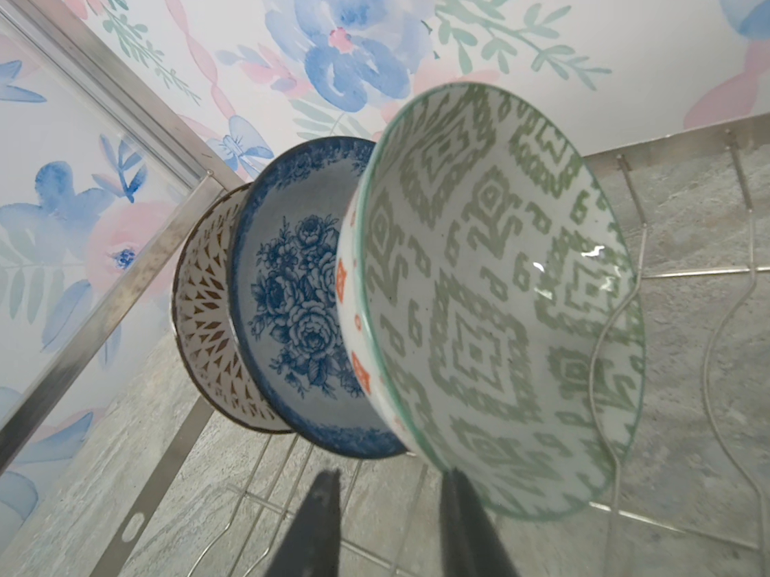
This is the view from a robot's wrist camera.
in-hand camera vertical offset from the gripper axis to the blue floral bowl near (289, 221): up: 0.4cm
gripper line-up move for the dish rack near (710, 164): right: 16.7cm, up: 0.9cm
forward distance from fingertips along the gripper's pointing direction to the dish rack near (710, 164): 17.6cm
sideways offset of the green-grey patterned bowl near (486, 276) from fingertips: right: 3.3cm
the blue floral bowl near (289, 221) observed depth: 19.9cm
